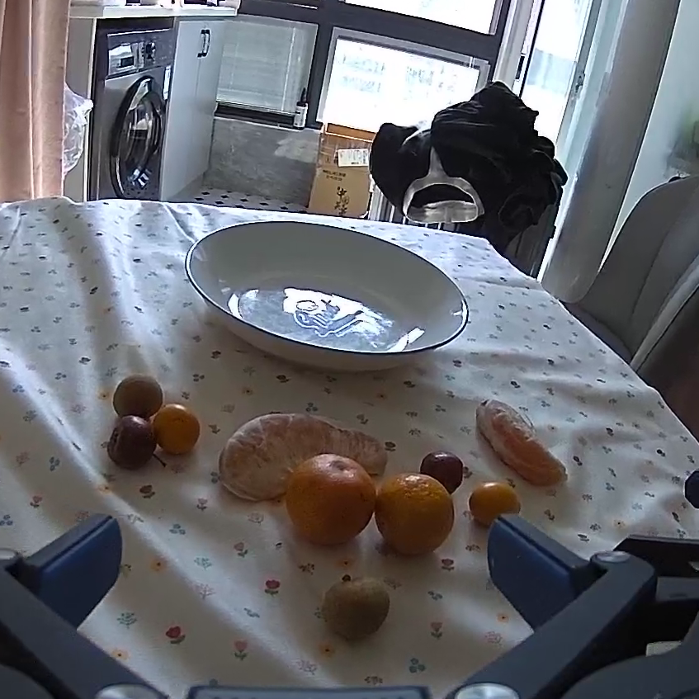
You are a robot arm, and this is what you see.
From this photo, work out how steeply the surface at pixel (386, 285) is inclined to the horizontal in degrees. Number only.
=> 33
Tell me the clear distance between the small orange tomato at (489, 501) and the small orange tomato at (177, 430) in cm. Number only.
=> 15
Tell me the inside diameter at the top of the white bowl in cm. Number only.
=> 19
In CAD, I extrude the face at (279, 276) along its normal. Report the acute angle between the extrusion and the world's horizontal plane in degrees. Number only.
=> 69
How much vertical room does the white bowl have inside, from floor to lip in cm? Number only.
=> 3
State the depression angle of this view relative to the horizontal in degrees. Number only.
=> 31
